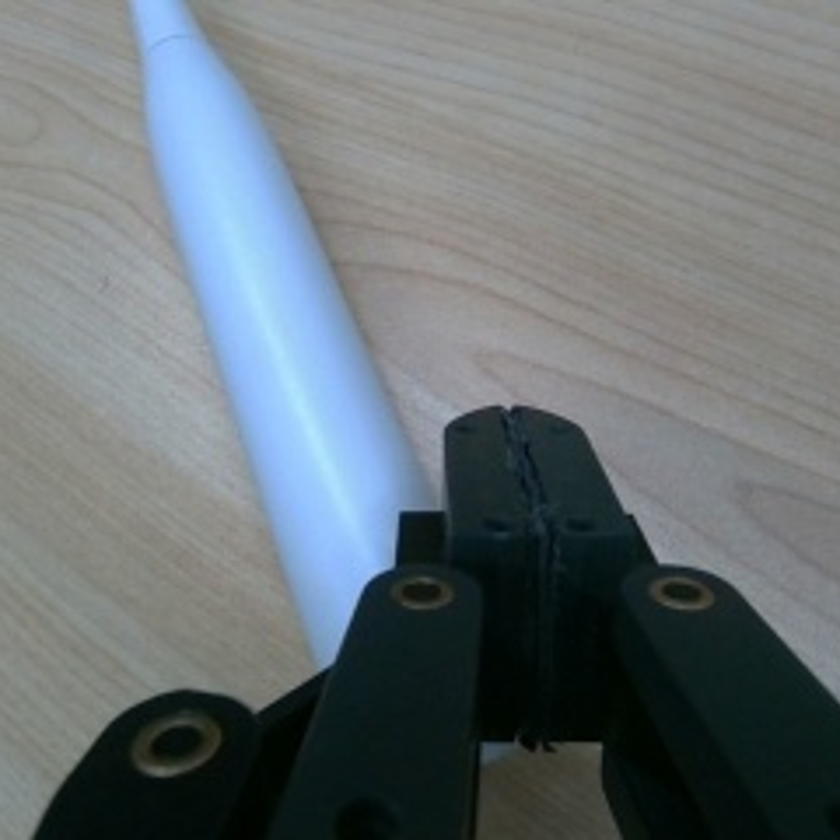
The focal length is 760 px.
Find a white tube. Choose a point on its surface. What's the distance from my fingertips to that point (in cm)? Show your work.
Where the fingertips would meet: pixel (503, 464), depth ≈ 11.2 cm
White tube: pixel (334, 463), depth ≈ 12.0 cm
Forward = object depth - fingertip depth = 12.0 - 11.2 = 0.8 cm
Right of the fingertips ≈ -2.6 cm
Down from the fingertips ≈ 0.0 cm
Distance = √(forward² + right² + down²) = √(0.8² + (-2.6)² + 0.0²) = 2.7 cm
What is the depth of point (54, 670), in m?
0.128
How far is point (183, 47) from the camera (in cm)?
16.1
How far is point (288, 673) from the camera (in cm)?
12.3
